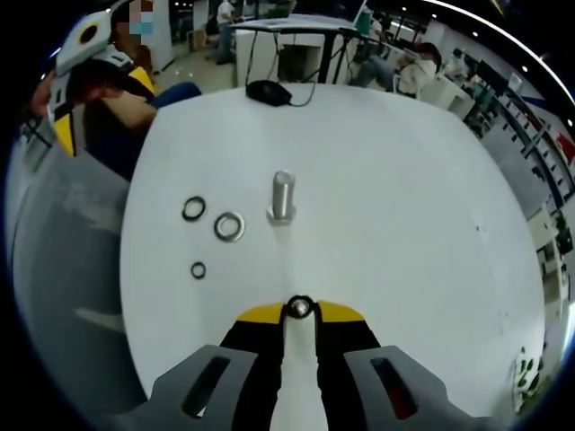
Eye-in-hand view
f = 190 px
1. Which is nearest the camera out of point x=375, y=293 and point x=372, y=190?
Point x=375, y=293.
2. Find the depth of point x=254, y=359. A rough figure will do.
~5 cm.
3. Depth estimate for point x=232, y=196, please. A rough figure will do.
~23 cm.
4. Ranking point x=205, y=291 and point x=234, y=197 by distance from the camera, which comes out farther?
Point x=234, y=197.
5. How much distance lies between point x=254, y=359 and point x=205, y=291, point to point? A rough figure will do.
~14 cm.
